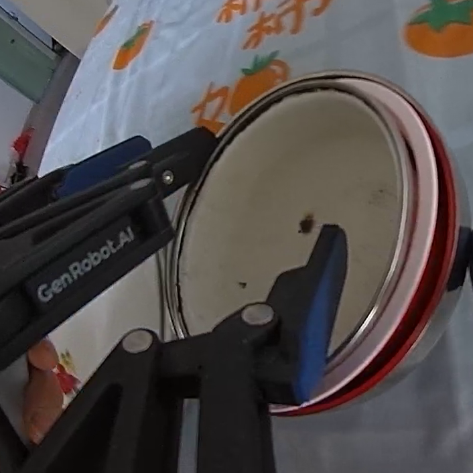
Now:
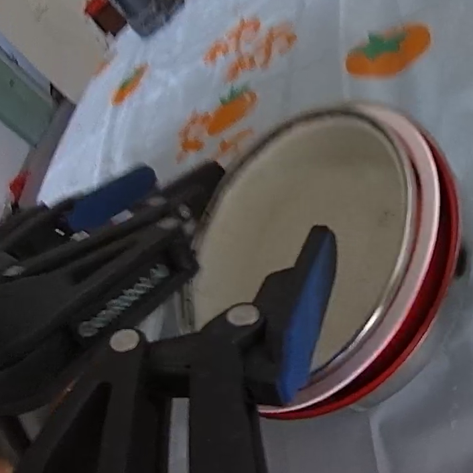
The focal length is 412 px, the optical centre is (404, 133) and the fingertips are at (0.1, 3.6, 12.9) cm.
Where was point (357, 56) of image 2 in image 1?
[417, 25]
